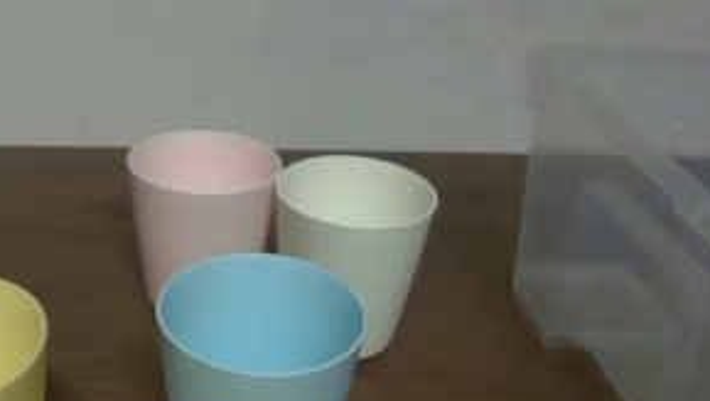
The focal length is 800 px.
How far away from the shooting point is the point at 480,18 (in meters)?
0.59

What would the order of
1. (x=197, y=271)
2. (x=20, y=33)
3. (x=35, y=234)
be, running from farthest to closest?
1. (x=20, y=33)
2. (x=35, y=234)
3. (x=197, y=271)

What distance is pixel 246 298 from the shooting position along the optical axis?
1.029 ft

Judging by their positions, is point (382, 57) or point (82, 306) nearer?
point (82, 306)

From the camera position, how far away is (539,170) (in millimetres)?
426

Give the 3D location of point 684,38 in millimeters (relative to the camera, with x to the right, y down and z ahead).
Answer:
(235, -117, 628)

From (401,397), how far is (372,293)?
53mm

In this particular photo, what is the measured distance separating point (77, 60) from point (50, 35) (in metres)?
0.03

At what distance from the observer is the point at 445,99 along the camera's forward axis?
0.62 m

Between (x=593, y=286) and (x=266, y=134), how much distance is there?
0.29 m

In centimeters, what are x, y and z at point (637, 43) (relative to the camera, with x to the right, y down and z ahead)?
(20.2, -11.3, 62.3)

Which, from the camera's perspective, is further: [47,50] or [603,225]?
[47,50]

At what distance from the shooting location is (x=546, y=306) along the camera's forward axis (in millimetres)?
433

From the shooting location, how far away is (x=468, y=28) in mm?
594

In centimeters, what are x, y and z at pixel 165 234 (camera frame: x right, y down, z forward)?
(-8.9, 1.6, 36.6)

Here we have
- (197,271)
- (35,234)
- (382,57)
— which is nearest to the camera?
(197,271)

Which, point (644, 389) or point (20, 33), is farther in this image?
point (20, 33)

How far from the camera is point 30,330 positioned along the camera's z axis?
0.26m

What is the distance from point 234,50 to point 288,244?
0.25m

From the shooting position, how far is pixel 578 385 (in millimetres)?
407

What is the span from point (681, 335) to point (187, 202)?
0.20 m

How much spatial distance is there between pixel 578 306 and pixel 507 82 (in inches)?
9.83

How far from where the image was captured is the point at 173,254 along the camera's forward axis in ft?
1.22
